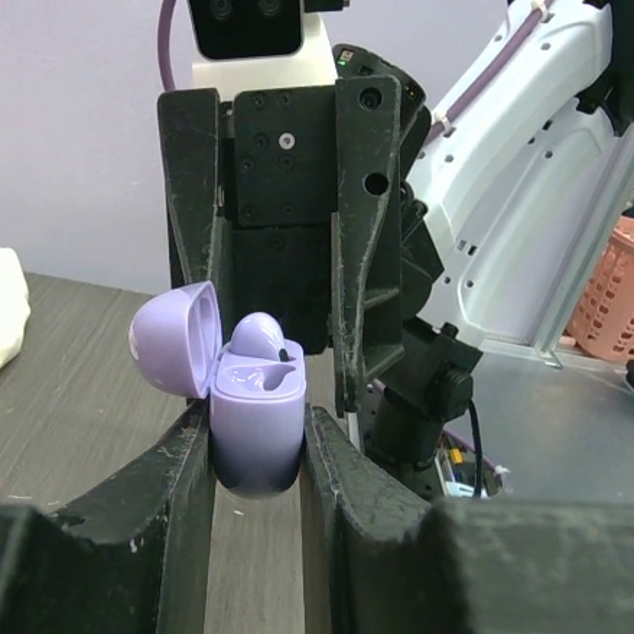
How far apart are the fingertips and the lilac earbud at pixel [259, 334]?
1.0 inches

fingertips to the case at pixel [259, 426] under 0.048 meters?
Yes

